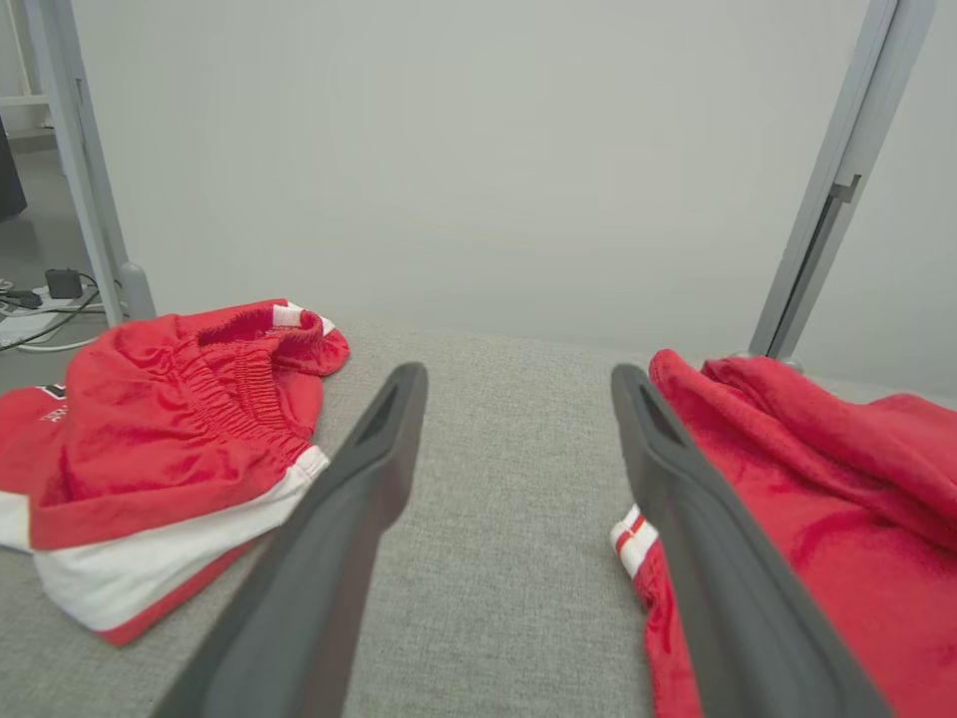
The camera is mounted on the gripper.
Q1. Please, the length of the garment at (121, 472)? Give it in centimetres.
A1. 19.7 cm

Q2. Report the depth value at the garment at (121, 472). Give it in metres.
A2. 0.189 m

